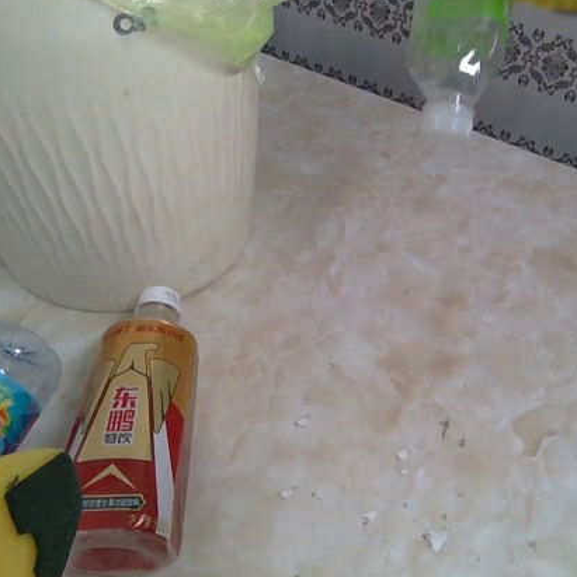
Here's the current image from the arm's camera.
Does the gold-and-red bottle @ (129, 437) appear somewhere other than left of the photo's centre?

no

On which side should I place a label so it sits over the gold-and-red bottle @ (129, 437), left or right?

left

